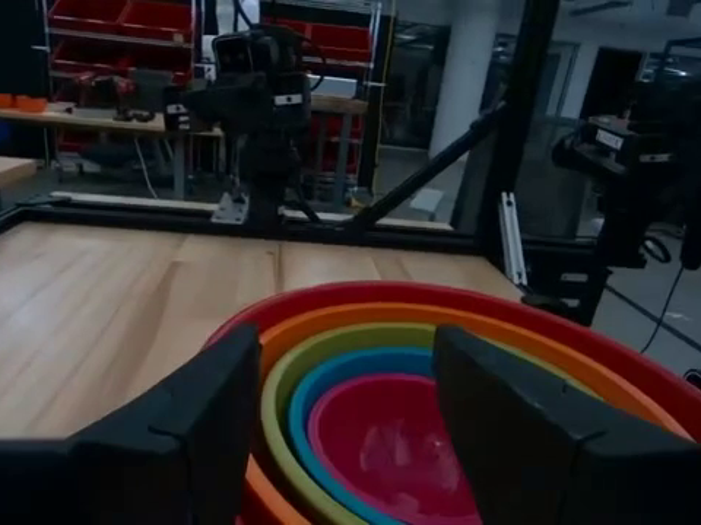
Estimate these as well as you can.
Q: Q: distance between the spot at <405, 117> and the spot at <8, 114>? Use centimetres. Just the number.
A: 362.7
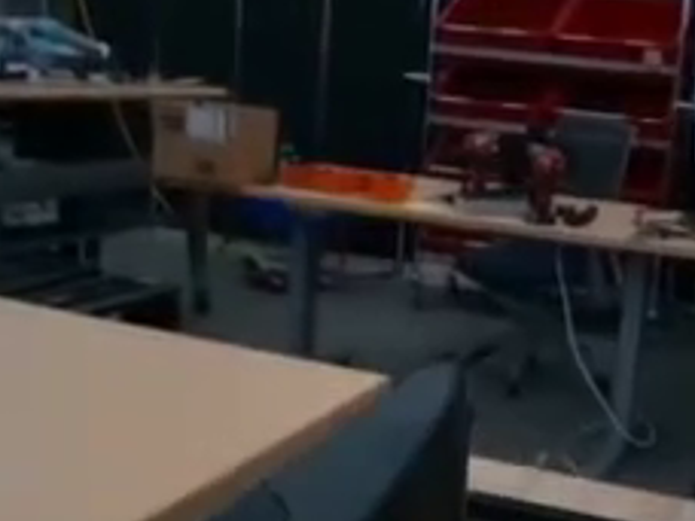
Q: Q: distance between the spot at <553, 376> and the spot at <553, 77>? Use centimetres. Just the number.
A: 185.8
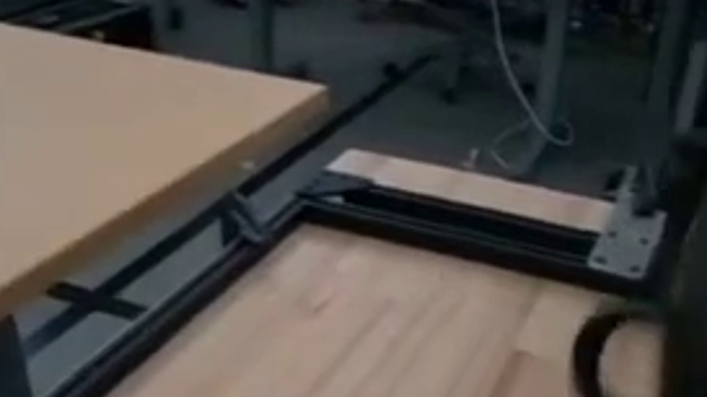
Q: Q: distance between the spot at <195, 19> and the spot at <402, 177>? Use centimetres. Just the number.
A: 359.2
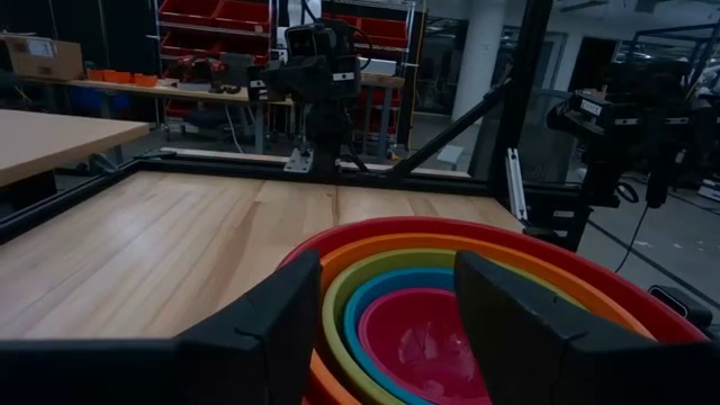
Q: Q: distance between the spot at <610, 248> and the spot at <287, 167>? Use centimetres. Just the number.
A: 262.6
